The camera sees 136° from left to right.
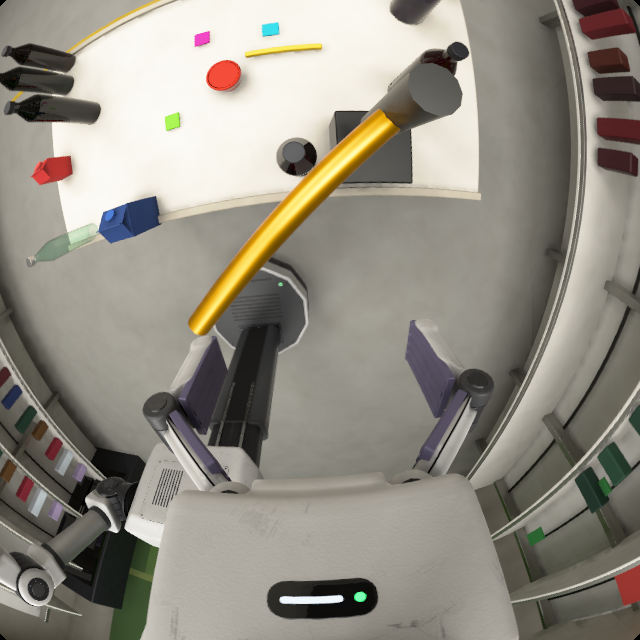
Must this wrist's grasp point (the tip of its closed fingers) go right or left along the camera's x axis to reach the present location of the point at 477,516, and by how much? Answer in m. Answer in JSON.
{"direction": "right", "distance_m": 0.035}

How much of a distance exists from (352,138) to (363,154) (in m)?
0.022

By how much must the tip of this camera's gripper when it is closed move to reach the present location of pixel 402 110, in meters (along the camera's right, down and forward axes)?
(0.079, -0.207, 0.053)

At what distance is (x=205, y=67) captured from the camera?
45.0 cm

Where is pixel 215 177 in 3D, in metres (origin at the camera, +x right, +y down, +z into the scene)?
(-0.282, -0.385, 0.622)

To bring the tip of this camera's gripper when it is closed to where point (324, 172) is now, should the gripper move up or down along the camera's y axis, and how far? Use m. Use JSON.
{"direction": "up", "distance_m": 0.172}

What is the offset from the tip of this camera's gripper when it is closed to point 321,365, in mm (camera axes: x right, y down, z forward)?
(14, 319, 1823)

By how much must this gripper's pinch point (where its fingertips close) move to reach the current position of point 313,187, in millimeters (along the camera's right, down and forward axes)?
(-4, -157, 133)

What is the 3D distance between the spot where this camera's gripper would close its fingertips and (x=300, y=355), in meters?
1.790

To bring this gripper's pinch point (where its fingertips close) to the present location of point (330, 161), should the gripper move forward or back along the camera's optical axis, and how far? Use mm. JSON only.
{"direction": "forward", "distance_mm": 121}

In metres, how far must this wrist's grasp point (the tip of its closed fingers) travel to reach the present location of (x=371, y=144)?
0.239

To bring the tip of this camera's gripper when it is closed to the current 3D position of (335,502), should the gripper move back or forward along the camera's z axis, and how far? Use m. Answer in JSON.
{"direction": "back", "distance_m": 0.089}

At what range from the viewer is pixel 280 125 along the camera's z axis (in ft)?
1.849

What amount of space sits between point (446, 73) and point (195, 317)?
40.2 centimetres

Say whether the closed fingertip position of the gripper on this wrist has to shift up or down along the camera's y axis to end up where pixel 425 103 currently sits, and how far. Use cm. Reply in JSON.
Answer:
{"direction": "up", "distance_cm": 19.0}

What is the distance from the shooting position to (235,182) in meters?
0.635

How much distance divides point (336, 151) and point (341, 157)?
0.010 metres

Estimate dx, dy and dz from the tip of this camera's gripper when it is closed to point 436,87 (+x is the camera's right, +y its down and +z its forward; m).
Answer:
(0.099, -0.205, 0.014)

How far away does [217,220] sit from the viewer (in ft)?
4.605

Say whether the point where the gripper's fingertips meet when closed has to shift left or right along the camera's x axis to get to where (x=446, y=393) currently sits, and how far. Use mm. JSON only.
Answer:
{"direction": "right", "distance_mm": 53}
